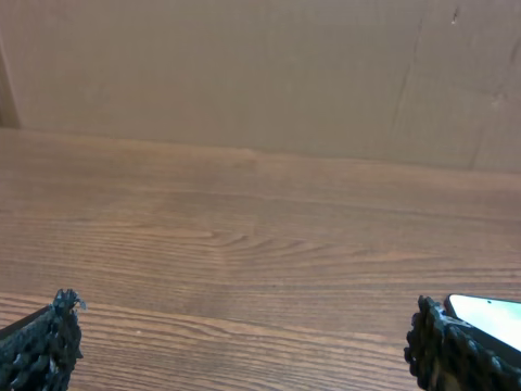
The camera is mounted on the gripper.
What is the up/down distance the TCP must travel in the tool frame to align with the phone?
Options: 16.1 centimeters up | 16.1 centimeters down
Answer: 16.1 centimeters down
right shift needed to reach the phone?
Options: No | Yes
Answer: Yes
Would the phone remain out ahead of the end effector after it moves 20 centimeters forward?
Options: Yes | No
Answer: No
